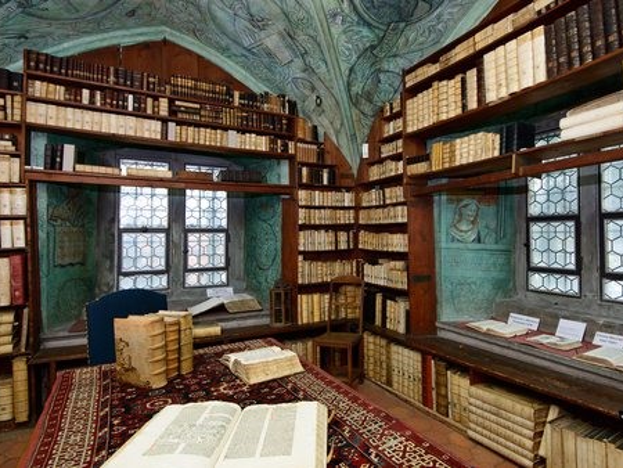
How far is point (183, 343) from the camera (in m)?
2.105
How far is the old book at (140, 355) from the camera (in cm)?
189.3
